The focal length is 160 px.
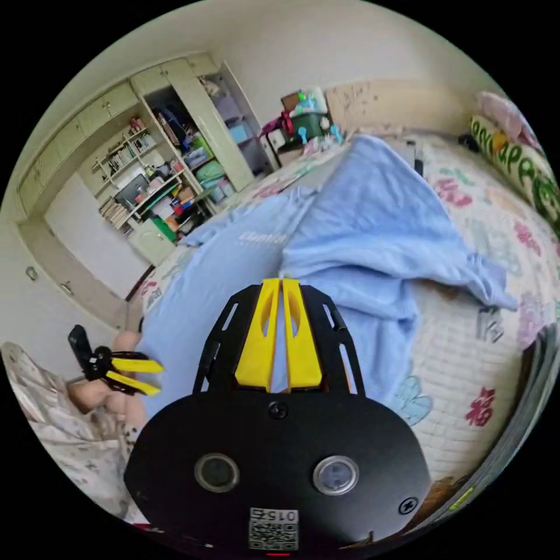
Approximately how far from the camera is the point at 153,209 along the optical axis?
2.601m

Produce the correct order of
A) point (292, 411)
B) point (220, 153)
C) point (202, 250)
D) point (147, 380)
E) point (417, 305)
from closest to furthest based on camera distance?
1. point (292, 411)
2. point (417, 305)
3. point (147, 380)
4. point (202, 250)
5. point (220, 153)

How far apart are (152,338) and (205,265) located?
402mm

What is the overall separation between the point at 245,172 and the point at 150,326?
374.4cm

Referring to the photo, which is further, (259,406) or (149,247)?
(149,247)

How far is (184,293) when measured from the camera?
0.637 m

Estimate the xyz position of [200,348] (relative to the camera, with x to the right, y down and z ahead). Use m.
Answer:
(-0.235, 0.180, 0.429)

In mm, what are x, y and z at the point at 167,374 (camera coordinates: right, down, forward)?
(-370, 286, 419)

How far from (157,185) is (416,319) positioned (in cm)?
388.4

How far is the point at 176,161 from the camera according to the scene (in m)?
2.268

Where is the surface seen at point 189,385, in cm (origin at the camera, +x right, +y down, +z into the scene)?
(-25.2, 27.4, 36.7)

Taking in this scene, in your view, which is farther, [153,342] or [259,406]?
[153,342]

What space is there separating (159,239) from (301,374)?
373.0 centimetres

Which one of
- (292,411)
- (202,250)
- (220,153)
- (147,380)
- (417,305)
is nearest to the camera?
(292,411)

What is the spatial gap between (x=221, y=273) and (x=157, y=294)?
0.545 metres

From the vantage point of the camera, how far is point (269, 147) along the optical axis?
2.387m

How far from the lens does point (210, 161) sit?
105.79 inches

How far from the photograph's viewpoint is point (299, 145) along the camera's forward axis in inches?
80.50

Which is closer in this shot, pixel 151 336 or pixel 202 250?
pixel 151 336

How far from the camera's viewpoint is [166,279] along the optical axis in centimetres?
84.5

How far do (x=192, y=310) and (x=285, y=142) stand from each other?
10.359 feet

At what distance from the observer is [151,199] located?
243.8 centimetres

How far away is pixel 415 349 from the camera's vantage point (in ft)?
0.748
